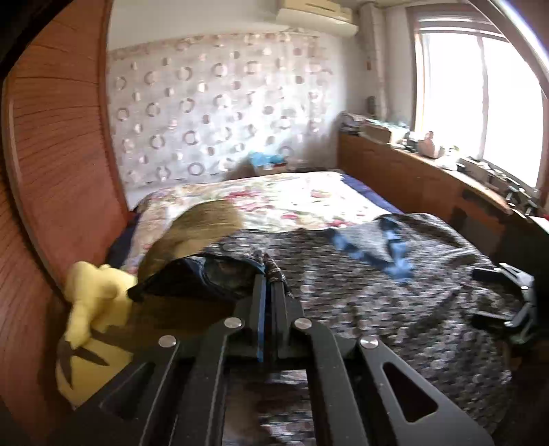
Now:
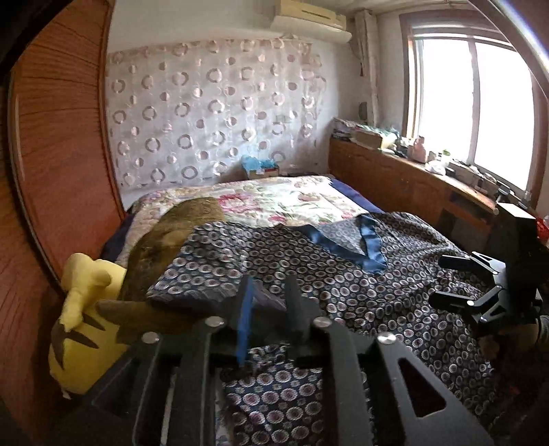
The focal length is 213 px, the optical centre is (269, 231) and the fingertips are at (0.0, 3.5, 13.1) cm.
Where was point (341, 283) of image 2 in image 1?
[371, 295]
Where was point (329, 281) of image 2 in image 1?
[359, 293]
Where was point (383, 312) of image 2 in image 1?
[416, 325]
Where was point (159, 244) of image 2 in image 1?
[173, 255]
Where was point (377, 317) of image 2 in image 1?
[411, 332]
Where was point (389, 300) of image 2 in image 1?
[420, 312]
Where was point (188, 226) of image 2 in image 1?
[204, 235]
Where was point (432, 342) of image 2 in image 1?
[462, 354]
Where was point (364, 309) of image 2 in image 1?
[398, 323]
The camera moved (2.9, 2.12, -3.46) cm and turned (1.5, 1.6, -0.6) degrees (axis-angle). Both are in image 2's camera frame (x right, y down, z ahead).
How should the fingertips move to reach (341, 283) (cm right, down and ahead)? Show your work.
Match in image 1: (371, 295)
Lens distortion: too large to triangulate
Depth ~ 30.9 cm
Right of the camera ~ 11.2 cm
Down from the camera ~ 8.2 cm
Offset = (right, down, depth) - fingertips = (11.2, 8.2, 30.9) - (0.0, 3.5, 13.1) = (11.2, 4.7, 17.8) cm
Between the fingers? no
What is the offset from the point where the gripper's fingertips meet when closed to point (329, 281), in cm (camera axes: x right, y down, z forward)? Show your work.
Match in image 1: (359, 293)
Lens distortion: too large to triangulate
Depth ~ 31.2 cm
Right of the camera ~ 9.3 cm
Down from the camera ~ 7.7 cm
Offset = (right, down, depth) - fingertips = (9.3, 7.7, 31.2) - (0.0, 3.5, 13.1) = (9.3, 4.2, 18.1) cm
Between the fingers? no
